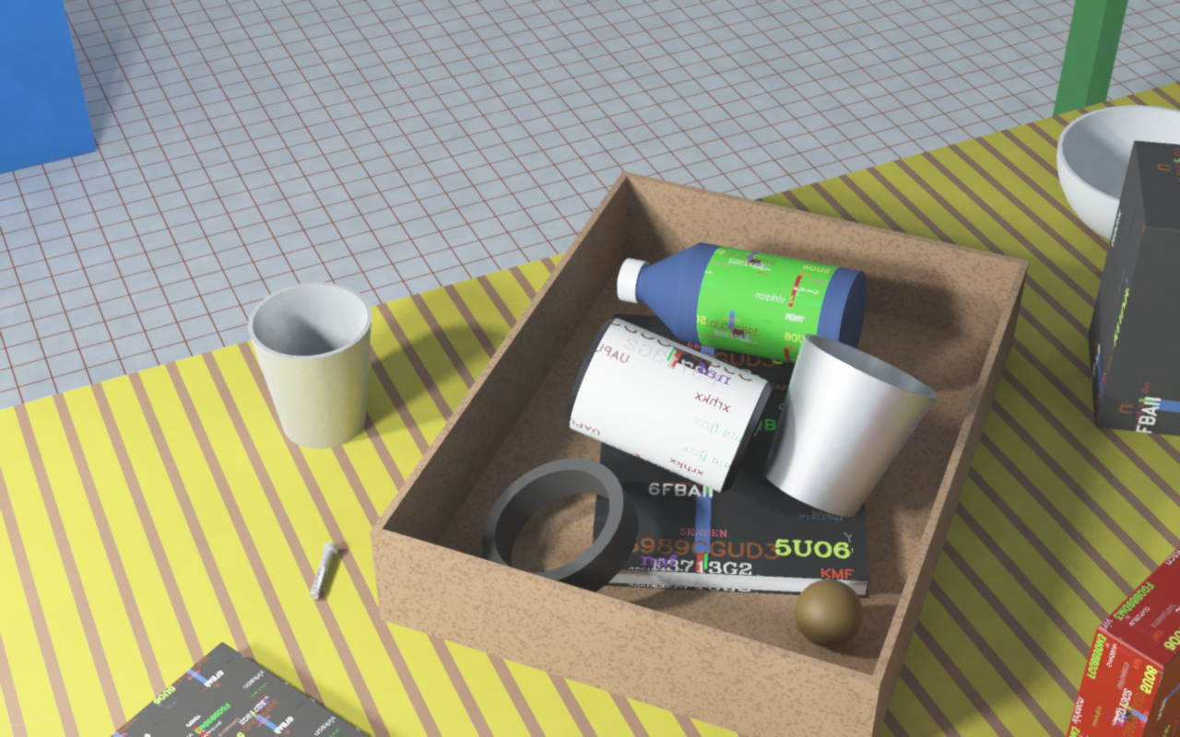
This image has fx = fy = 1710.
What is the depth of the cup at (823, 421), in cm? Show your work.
True span ≈ 7.3 cm
Edges: (785, 402), (894, 456)
Apparent span = √((894 − 785)² + (456 − 402)²) = 122 px
Depth = focal length × true span ÷ apparent span = 1710 × 7.3 ÷ 122 = 102.3 cm
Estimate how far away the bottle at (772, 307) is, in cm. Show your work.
True span ≈ 17.0 cm
Edges: (619, 280), (862, 323)
Apparent span = √((862 − 619)² + (323 − 280)²) = 247 px
Depth = focal length × true span ÷ apparent span = 1710 × 17.0 ÷ 247 = 117.7 cm
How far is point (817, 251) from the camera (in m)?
1.233
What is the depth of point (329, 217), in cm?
265.9
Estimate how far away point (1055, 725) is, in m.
0.966
